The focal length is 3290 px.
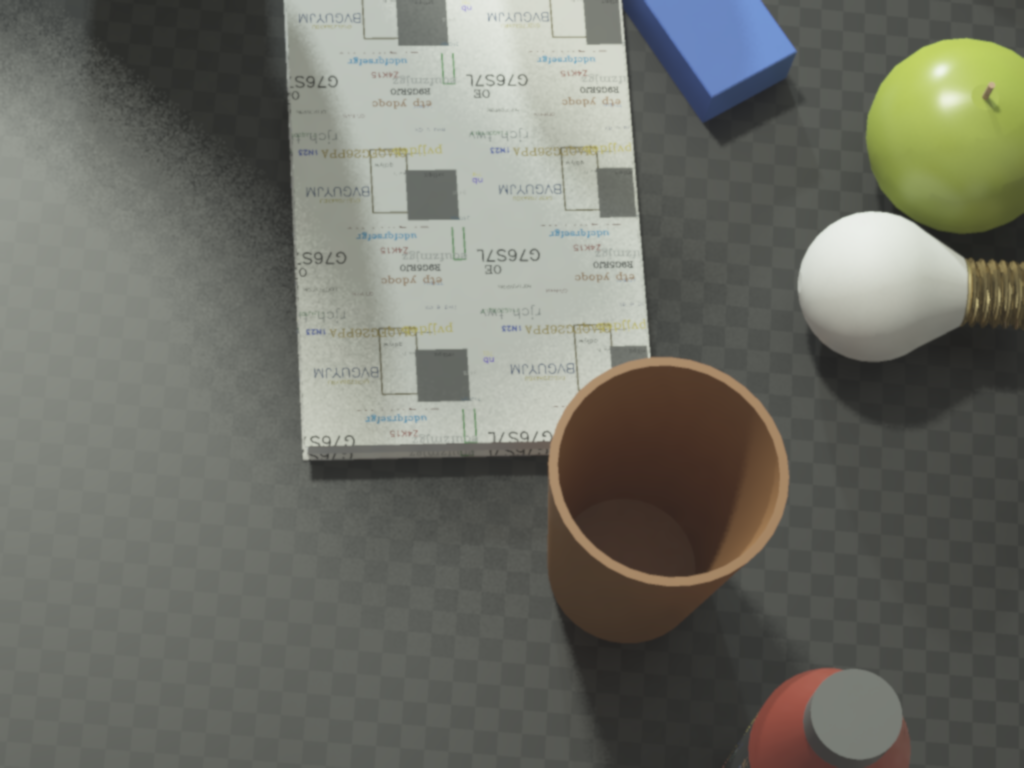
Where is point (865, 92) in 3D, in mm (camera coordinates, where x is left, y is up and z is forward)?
(-138, 114, 1283)

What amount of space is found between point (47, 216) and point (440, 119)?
0.152 m

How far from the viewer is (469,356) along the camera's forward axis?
1.210m

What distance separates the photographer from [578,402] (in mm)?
1108

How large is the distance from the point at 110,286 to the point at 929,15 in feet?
1.119

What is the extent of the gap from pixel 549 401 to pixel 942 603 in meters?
0.163

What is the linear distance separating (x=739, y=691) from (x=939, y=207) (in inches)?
7.69

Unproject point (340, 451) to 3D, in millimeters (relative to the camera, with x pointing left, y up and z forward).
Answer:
(63, -25, 1204)

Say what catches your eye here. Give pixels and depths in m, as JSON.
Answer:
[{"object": "bulb", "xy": [899, 288], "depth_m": 1.197}]

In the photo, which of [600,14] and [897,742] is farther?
[600,14]

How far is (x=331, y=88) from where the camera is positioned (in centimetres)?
124.3

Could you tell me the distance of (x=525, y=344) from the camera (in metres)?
1.214

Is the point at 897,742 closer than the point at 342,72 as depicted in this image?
Yes

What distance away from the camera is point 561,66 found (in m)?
1.256

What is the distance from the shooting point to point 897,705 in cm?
106.2

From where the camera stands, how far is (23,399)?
120.2cm

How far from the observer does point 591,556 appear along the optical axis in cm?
109.0
